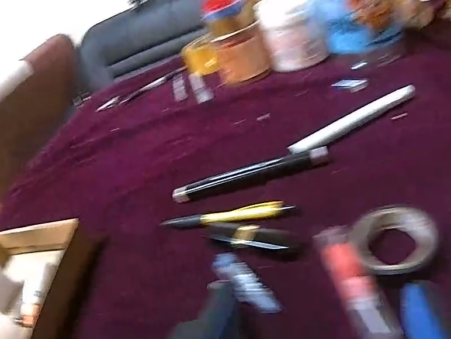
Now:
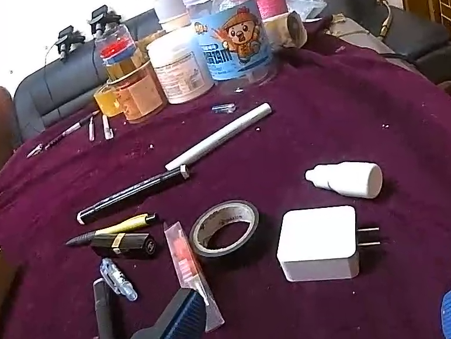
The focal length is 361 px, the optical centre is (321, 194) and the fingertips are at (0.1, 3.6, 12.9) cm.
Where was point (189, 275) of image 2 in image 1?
[364, 294]
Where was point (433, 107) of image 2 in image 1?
out of view
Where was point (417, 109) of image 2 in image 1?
out of view
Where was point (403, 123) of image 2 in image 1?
out of view
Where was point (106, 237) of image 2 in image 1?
[226, 226]
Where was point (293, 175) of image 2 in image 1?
out of view
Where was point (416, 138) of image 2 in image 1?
out of view
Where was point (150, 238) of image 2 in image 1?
[292, 238]
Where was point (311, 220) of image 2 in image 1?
out of view
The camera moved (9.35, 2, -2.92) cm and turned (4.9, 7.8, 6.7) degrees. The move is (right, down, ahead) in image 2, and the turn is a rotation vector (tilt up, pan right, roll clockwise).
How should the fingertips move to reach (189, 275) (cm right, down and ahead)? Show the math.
In image 1: (364, 294)
Lens distortion: too large to triangulate
Depth by eye ≈ 22.0 cm
Right of the camera ≈ -8.6 cm
Down from the camera ≈ 5.2 cm
From the fingertips = (right, down, depth) - fingertips = (-8.6, 5.2, 22.0) - (0.1, 3.6, 12.9) = (-8.7, 1.6, 9.1) cm
Is that point where the fingertips would close? no
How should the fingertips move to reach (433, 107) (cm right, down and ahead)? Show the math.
In image 1: out of view, so can't triangulate
Depth by eye ≈ 31.5 cm
Right of the camera ≈ 10.3 cm
Down from the camera ≈ -8.0 cm
From the fingertips = (right, down, depth) - fingertips = (10.3, -8.0, 31.5) - (0.1, 3.6, 12.9) = (10.2, -11.6, 18.6) cm
Is that point where the fingertips would close? no
